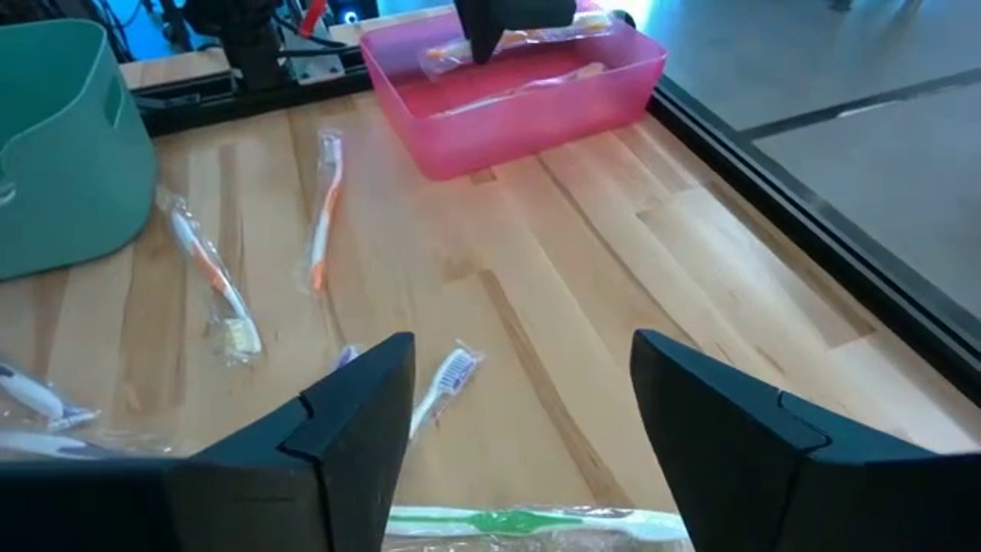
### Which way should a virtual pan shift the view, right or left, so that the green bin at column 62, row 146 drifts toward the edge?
right

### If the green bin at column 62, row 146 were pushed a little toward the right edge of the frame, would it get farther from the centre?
no

